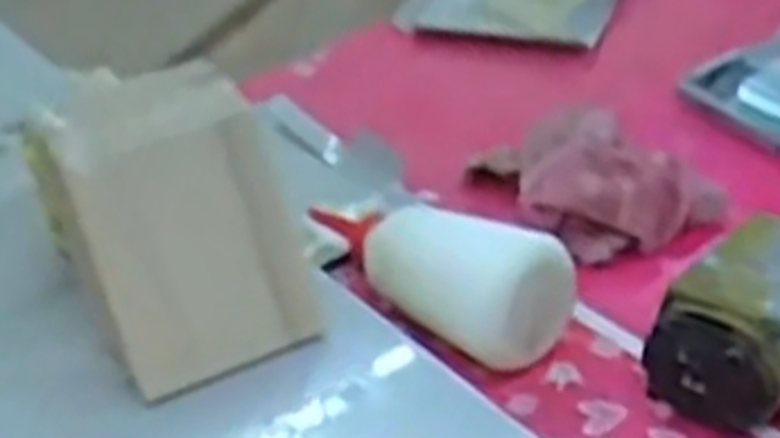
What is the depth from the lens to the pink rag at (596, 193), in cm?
75.2
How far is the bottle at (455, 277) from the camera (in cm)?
68.3
